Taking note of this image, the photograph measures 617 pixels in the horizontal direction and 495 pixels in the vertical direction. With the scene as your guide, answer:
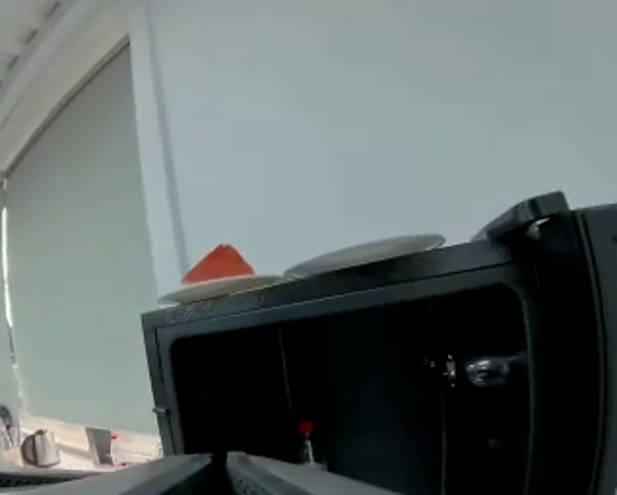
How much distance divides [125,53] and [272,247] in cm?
141.9

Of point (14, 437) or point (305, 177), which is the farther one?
point (14, 437)

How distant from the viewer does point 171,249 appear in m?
0.737

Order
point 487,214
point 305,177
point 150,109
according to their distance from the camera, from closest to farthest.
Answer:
point 487,214, point 305,177, point 150,109

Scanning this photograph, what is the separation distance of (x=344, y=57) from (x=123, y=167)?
2.989 ft

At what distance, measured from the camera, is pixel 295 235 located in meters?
0.646

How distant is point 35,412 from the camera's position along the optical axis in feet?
3.492

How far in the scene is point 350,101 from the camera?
2.167ft

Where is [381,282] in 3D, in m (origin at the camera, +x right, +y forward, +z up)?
(0.056, 0.231, -0.026)

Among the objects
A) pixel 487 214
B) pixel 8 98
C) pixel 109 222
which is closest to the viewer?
pixel 487 214

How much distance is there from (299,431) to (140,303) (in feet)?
2.407

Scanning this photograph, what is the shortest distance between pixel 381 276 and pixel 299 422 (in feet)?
1.278

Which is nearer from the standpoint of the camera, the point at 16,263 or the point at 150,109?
the point at 150,109

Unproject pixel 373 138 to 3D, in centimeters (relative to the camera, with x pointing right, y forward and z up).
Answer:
(13.8, 63.1, 22.5)

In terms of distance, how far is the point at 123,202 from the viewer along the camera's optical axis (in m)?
1.010

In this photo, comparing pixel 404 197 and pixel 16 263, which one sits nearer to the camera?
pixel 404 197

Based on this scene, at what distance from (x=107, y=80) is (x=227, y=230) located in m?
1.283

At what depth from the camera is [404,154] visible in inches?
23.90

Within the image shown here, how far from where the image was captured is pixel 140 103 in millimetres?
878

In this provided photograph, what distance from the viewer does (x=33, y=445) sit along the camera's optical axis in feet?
2.919

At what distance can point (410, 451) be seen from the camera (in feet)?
1.490

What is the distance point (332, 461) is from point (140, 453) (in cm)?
99.1

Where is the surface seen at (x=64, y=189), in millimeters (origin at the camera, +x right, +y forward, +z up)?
(-1216, 1199, 369)
